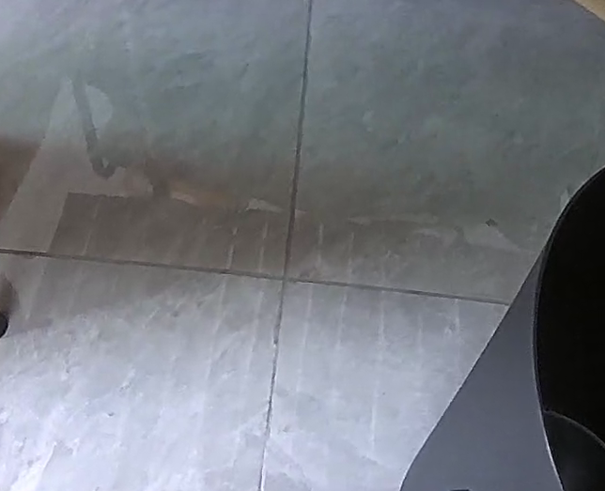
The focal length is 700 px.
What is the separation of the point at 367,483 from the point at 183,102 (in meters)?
0.377

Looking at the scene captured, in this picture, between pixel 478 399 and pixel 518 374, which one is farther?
pixel 478 399

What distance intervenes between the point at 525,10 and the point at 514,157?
23.3 centimetres

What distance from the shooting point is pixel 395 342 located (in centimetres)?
52.0

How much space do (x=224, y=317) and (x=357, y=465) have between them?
0.483 feet

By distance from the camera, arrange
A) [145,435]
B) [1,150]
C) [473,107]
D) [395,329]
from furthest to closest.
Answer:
[473,107] → [1,150] → [395,329] → [145,435]

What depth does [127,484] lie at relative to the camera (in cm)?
44.7

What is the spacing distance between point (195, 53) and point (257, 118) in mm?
107

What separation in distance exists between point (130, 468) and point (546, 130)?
19.07 inches

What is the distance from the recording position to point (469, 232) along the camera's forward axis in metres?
0.577

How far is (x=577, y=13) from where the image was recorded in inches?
29.85

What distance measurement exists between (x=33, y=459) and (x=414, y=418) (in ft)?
0.899

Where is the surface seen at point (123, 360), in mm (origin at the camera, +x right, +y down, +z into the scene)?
(-131, 83, 497)

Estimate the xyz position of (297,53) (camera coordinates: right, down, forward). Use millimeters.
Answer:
(-2, -190, 679)

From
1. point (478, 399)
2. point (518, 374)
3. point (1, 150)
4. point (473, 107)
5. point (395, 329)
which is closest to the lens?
point (518, 374)

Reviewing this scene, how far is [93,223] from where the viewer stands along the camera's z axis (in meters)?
0.559

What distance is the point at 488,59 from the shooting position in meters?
0.696

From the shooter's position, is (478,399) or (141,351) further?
(141,351)

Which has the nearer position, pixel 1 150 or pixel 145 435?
pixel 145 435

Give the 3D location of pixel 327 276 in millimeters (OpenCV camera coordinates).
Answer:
(19, 24, 546)

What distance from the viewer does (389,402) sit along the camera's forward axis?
0.493 meters

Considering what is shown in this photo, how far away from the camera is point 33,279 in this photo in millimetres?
527

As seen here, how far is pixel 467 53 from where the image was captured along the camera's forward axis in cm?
69.9
